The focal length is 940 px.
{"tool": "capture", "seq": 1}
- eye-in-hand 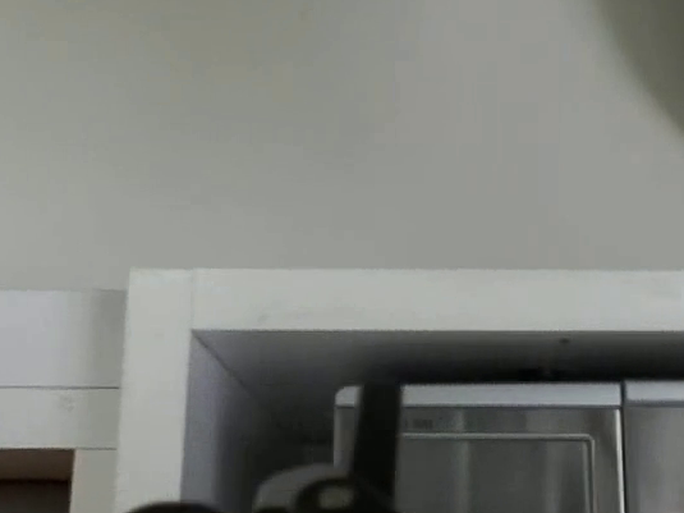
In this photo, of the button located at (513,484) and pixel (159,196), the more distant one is pixel (159,196).
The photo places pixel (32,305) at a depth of 30.6 centimetres.
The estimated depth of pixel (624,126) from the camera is 70.6 centimetres.
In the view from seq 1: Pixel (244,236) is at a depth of 70.2 centimetres.
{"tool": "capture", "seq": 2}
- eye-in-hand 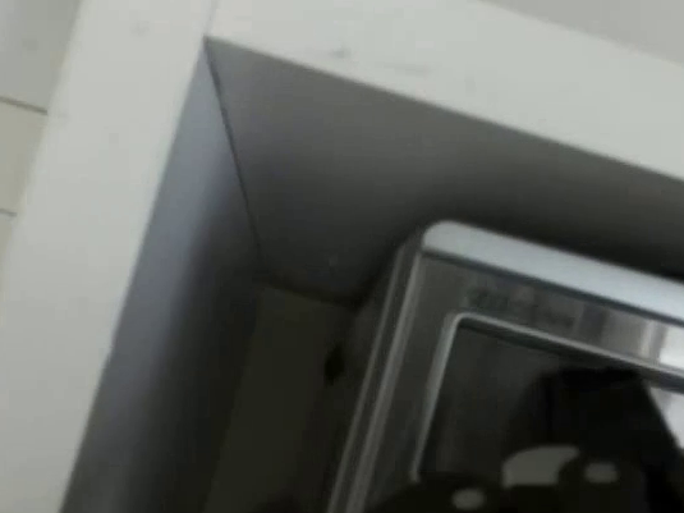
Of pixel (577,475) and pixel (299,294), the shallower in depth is pixel (577,475).
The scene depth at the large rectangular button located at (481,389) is 15.9 centimetres.
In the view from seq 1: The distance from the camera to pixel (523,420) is 27.7 centimetres.
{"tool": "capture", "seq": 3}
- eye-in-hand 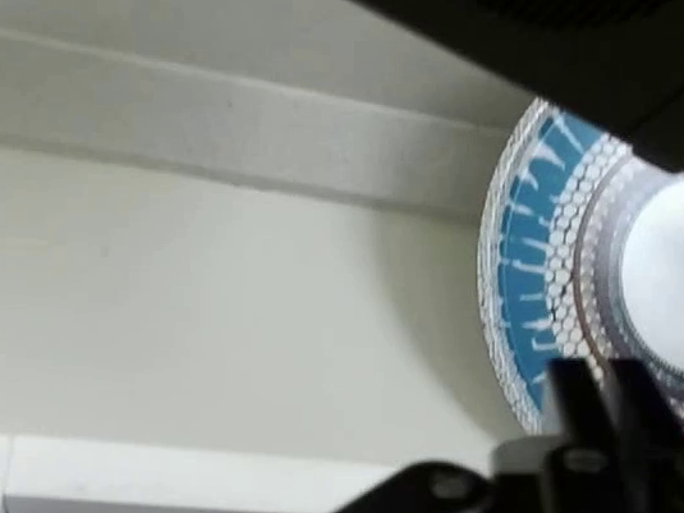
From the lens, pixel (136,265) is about 77.1 centimetres away.
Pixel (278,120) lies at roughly 85.7 centimetres from the camera.
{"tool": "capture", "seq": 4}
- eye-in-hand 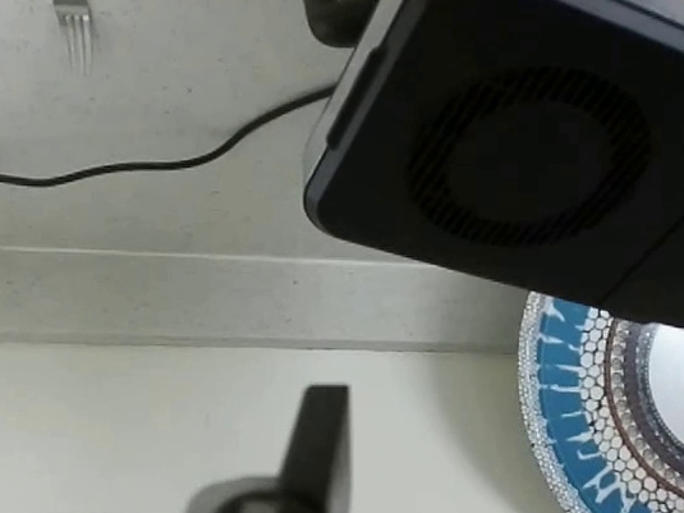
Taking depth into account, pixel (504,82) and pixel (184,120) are 49.3 centimetres apart.
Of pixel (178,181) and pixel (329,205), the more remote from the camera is pixel (178,181).
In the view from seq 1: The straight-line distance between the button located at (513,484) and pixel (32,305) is 16.1 centimetres.
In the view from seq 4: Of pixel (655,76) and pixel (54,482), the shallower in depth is pixel (655,76).
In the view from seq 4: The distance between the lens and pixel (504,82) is 39.6 centimetres.
